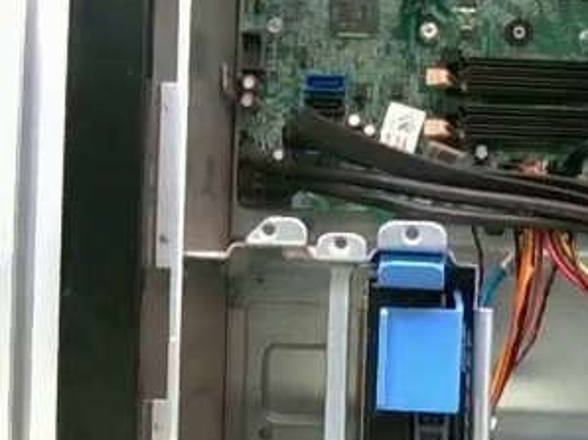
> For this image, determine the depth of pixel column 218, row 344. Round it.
34 centimeters
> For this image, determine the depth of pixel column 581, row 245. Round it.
34 centimeters
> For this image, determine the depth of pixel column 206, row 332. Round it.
32 centimeters
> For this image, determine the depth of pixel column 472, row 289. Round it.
20 centimeters
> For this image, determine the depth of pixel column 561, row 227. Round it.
27 centimeters
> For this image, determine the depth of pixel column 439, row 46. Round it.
34 centimeters
